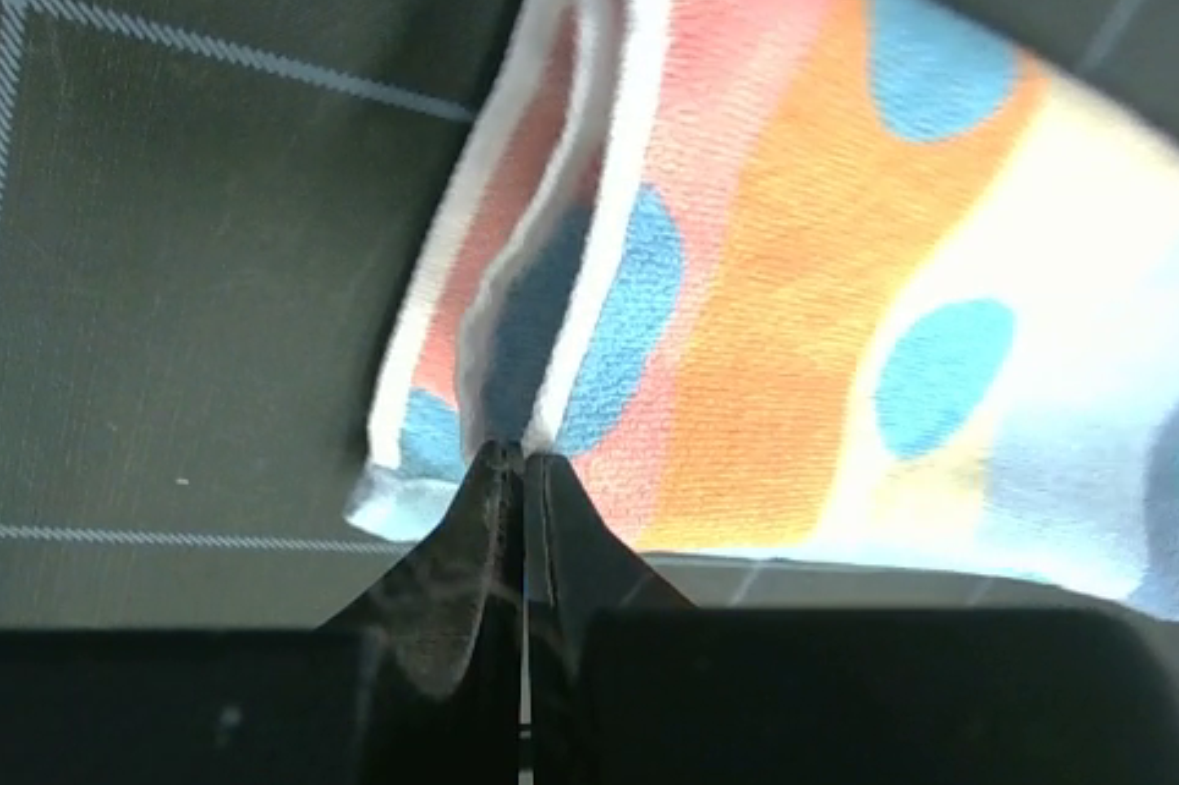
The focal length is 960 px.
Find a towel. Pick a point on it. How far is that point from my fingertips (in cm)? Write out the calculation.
Where the fingertips would meet: pixel (523, 475), depth ≈ 14.9 cm
Towel: pixel (845, 289), depth ≈ 19.7 cm
Forward = object depth - fingertip depth = 19.7 - 14.9 = 4.8 cm
Right of the fingertips ≈ 6.5 cm
Down from the fingertips ≈ -3.2 cm
Straight-line distance = √(forward² + right² + down²) = √(4.8² + 6.5² + (-3.2)²) = 8.7 cm
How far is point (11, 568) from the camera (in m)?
0.200
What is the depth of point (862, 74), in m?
0.169
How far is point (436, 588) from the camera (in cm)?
9.2
